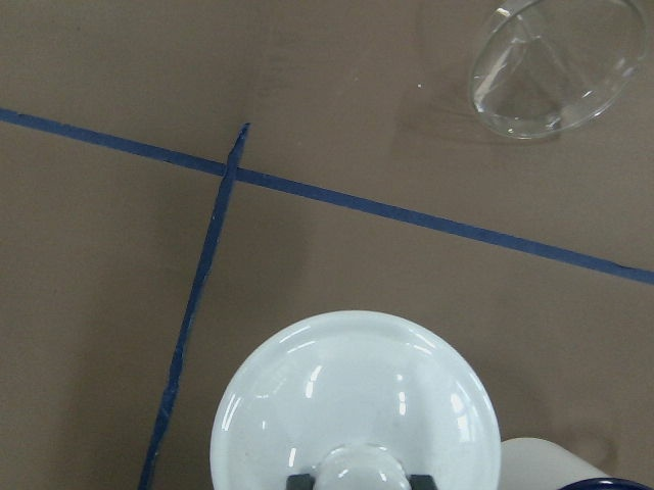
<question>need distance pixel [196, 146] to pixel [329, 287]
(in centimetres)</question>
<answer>14.6</answer>
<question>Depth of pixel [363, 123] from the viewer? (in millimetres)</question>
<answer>363</answer>
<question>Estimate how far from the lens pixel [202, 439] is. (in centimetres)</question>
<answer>33.7</answer>
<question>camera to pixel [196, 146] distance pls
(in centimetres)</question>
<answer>35.9</answer>
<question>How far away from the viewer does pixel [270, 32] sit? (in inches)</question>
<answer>14.6</answer>
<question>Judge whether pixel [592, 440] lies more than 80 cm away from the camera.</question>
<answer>No.</answer>
